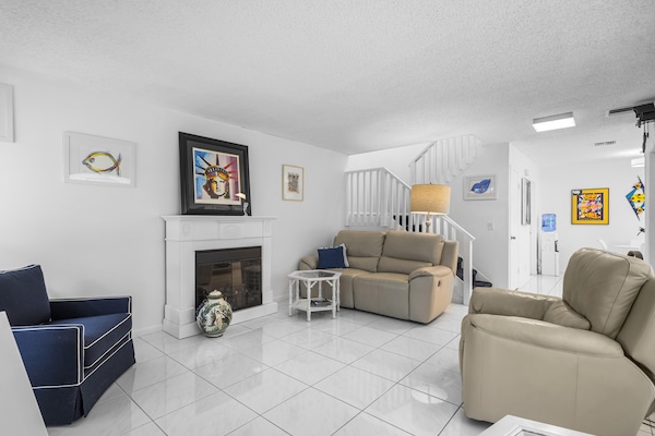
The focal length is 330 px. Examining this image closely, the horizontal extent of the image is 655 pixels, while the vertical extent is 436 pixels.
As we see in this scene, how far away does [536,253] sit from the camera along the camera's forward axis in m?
7.49

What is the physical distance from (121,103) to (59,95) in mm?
494

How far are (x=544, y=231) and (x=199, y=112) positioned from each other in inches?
301

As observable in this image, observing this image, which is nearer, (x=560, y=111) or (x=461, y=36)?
(x=461, y=36)

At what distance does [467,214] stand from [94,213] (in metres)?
5.07

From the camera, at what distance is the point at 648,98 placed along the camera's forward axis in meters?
3.27

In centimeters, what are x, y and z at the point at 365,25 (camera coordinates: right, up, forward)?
(24, 121, 207)

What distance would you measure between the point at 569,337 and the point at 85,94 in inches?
164

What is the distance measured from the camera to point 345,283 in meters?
4.41

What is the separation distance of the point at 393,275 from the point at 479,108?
7.40 ft

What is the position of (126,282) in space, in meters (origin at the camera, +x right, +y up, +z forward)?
(-2.05, -0.66, 3.29)

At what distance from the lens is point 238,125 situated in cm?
428

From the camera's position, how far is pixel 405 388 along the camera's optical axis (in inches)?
92.0

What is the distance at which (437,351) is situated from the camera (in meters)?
3.01

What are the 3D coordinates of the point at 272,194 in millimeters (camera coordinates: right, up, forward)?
(-802, 337, 4741)

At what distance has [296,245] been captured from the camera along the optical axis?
5.08m

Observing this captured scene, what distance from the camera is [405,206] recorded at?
556 cm

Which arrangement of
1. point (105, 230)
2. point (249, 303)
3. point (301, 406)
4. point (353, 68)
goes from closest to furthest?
point (301, 406)
point (353, 68)
point (105, 230)
point (249, 303)

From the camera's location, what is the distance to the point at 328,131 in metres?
4.52

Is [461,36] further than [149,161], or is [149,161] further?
[149,161]

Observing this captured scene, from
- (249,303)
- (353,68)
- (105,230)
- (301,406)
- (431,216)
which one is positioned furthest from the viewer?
(431,216)

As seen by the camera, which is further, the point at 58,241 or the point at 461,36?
the point at 58,241

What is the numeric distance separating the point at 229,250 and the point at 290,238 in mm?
1253
